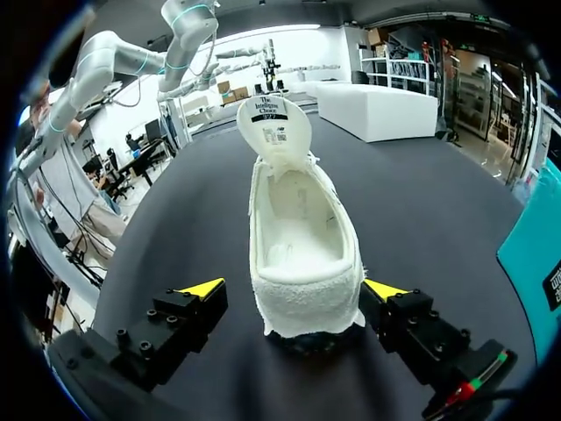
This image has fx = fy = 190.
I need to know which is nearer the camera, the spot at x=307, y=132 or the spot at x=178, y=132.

The spot at x=307, y=132.

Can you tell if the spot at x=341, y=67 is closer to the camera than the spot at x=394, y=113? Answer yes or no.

No.

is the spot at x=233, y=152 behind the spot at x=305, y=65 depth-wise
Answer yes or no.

No.

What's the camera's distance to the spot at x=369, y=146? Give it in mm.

414 millimetres.

